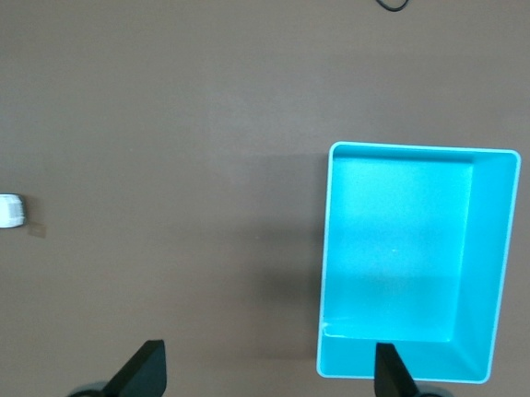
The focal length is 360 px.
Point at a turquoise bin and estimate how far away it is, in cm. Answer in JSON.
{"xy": [418, 216], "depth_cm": 55.1}
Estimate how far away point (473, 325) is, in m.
0.525
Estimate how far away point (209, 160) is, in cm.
54.3
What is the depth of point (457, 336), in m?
0.564
